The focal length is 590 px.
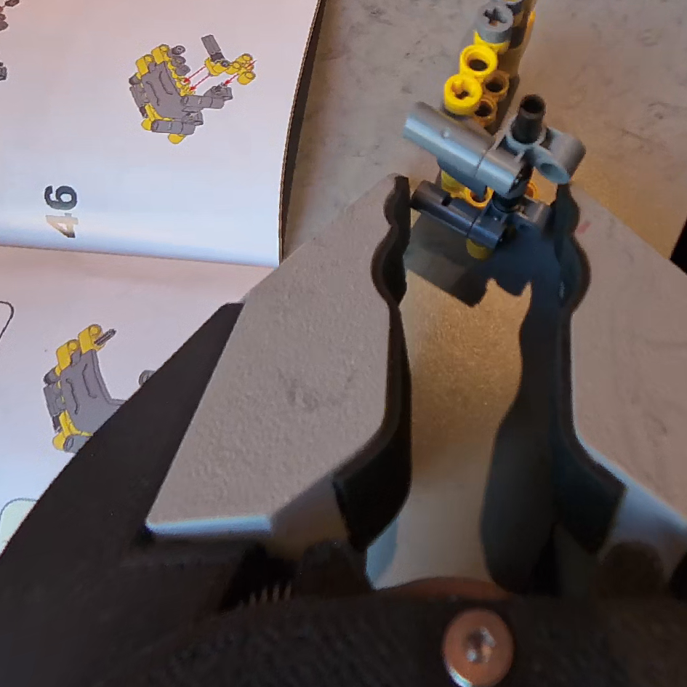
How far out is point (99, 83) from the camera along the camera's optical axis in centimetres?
15.5

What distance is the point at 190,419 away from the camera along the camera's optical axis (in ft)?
0.277

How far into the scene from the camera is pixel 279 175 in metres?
0.145

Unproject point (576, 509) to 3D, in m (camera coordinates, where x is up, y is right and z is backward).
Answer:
(-0.021, 0.030, -0.075)

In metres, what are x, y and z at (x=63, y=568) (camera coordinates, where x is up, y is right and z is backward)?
(-0.021, -0.026, -0.072)

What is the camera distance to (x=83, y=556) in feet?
0.239

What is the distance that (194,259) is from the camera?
15.6 cm

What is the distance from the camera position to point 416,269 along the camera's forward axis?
0.485 ft

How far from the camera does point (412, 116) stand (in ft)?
0.339

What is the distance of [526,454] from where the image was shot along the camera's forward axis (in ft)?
0.453

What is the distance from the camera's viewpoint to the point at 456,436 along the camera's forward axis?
142mm

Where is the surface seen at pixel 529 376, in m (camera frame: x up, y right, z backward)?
(-0.008, 0.046, -0.140)
